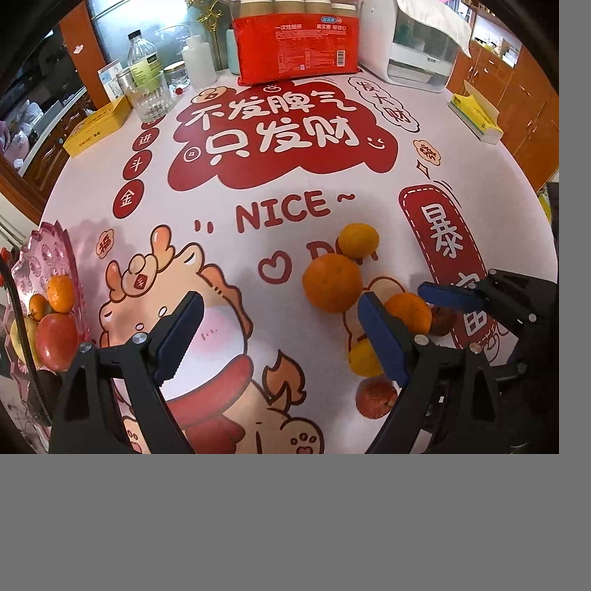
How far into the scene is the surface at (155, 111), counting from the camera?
roughly 31.0 centimeters

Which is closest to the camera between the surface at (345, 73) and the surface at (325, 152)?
the surface at (325, 152)

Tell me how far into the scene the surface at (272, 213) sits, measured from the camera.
roughly 21.1 centimeters

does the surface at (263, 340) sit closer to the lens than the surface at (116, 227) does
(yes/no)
yes

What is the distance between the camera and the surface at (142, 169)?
roughly 25.6 centimeters

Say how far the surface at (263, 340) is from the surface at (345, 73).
roughly 54.9 centimeters

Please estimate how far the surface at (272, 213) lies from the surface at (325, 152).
roughly 11.1 centimeters

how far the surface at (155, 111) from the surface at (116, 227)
roughly 25.0 centimeters

